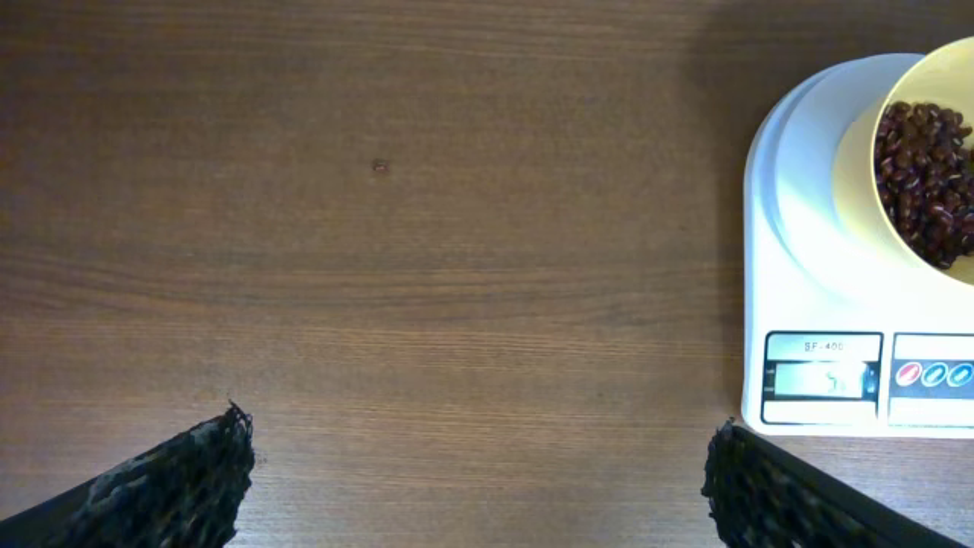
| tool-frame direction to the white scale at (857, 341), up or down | Down. |
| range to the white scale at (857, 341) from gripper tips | 28.7 centimeters. |
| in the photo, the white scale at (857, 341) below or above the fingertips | Above. |
